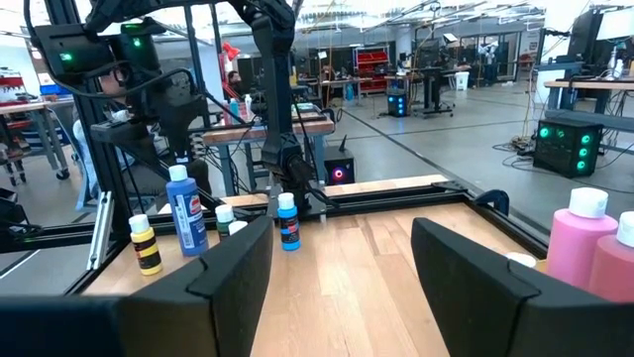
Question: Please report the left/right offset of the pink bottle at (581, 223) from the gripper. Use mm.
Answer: right: 245 mm

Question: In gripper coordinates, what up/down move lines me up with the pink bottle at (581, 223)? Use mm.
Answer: down: 95 mm

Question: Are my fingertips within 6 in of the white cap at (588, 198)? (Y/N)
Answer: N

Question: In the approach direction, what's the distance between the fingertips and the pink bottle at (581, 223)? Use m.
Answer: approximately 0.176 m

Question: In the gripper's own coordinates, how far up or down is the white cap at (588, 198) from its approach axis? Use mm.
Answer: down: 73 mm

